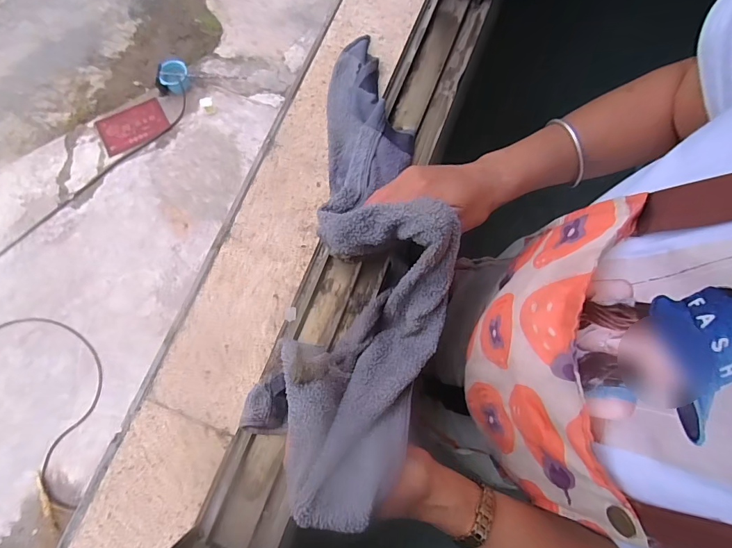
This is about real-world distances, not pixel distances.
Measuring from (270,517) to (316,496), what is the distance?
13.1 cm

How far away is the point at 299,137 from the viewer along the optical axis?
44.6 cm

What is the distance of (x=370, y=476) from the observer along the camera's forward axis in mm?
265

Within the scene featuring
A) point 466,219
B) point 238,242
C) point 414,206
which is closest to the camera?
point 414,206

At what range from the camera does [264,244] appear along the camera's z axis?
0.413 m

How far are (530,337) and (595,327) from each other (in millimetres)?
44

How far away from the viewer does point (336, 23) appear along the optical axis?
0.489 m

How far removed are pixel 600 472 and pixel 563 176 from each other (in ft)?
0.875

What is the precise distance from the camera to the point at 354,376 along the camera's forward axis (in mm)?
333

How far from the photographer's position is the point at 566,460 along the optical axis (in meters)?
0.237

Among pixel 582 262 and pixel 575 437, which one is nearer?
pixel 575 437

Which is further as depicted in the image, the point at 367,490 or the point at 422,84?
the point at 422,84

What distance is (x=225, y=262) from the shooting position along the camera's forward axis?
406mm

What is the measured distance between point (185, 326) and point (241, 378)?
0.076m

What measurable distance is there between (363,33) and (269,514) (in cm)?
52.0

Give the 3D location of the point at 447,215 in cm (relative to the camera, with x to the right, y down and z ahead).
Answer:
(5.7, -4.1, 28.4)

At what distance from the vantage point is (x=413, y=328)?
0.364 meters

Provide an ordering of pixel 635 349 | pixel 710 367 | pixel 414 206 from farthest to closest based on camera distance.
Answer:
1. pixel 414 206
2. pixel 635 349
3. pixel 710 367

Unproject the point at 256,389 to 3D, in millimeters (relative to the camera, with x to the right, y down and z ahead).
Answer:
(-98, 103, 354)

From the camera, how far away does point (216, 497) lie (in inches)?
13.79

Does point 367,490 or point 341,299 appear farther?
point 341,299

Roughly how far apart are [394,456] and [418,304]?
13.1cm

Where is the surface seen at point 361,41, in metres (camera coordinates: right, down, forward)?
(-0.005, -0.267, 0.469)
